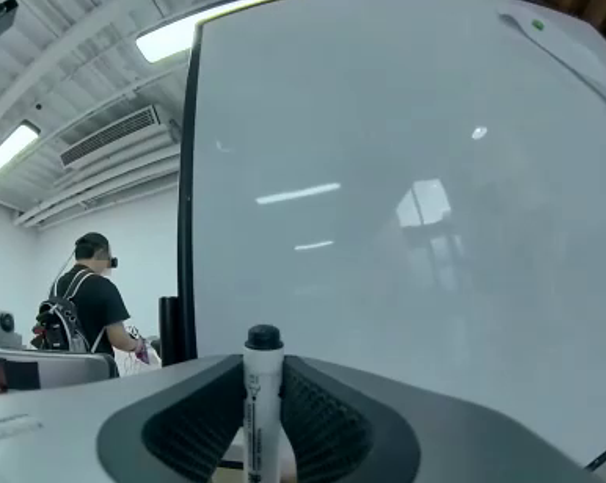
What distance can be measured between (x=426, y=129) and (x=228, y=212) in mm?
259

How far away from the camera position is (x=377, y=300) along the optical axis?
22.5 cm

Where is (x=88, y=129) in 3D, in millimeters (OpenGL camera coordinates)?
(-2192, 1203, -1722)

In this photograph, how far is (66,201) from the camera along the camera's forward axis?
88.48 inches

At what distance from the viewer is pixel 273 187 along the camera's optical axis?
261 millimetres

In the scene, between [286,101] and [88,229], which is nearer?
[286,101]

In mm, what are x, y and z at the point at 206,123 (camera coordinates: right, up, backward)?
(-132, 169, -294)

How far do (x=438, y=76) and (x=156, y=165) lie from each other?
2623 mm

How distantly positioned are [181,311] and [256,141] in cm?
22.1

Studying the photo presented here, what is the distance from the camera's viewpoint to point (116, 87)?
1418 millimetres

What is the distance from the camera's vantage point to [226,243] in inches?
9.76

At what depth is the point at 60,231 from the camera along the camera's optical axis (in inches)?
102.10

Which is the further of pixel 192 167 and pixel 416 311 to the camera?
pixel 192 167

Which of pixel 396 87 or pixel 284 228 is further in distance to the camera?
pixel 396 87

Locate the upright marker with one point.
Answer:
(261, 447)

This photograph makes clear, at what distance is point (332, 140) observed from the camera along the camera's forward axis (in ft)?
0.89

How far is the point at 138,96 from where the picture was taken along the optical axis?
5.362 ft

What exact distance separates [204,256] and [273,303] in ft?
0.30
